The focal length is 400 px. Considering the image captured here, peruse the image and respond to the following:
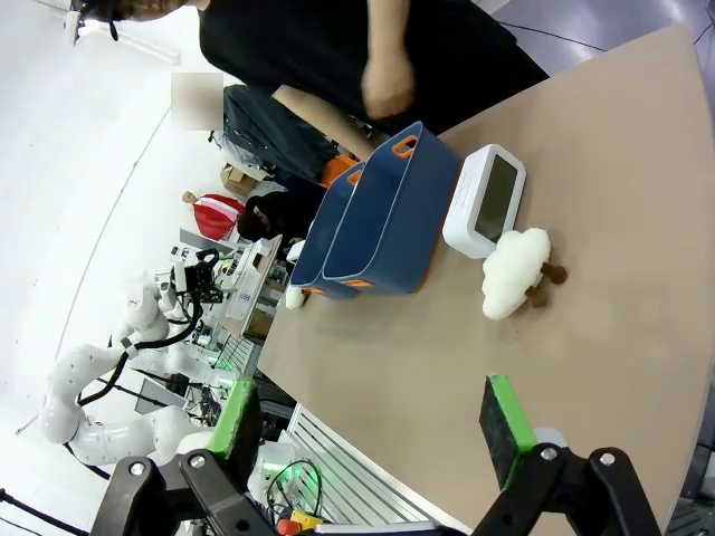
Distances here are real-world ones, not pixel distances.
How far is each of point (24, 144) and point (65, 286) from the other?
187.4 cm

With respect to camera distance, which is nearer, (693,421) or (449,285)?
(693,421)

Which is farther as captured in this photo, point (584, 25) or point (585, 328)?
point (584, 25)

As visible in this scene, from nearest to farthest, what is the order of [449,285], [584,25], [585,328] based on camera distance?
[585,328] → [449,285] → [584,25]

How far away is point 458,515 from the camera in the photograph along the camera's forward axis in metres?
0.356

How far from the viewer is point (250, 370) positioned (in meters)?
2.158

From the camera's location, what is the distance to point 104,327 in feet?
12.848

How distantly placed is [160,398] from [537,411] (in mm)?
2804

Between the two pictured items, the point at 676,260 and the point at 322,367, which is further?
the point at 322,367

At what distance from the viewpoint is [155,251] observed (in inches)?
174.71

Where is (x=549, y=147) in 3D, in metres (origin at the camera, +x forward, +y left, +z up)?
(0.469, -0.249, 0.166)

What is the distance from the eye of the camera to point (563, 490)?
84 millimetres

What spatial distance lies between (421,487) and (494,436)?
36.4 cm

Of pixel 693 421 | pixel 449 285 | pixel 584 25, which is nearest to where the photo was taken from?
pixel 693 421

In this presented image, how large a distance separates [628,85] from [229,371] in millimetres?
2350

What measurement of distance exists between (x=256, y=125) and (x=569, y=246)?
1631mm

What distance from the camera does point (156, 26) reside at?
3874 millimetres

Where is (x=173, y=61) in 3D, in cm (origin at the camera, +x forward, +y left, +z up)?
(436.3, 239.1, 277.3)

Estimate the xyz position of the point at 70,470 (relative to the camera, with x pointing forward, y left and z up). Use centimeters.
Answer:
(286.0, 276.2, -187.9)

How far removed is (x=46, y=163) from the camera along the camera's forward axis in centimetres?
369.4

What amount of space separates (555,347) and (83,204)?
199.87 inches

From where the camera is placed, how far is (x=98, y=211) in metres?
4.078

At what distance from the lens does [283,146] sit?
5.642ft
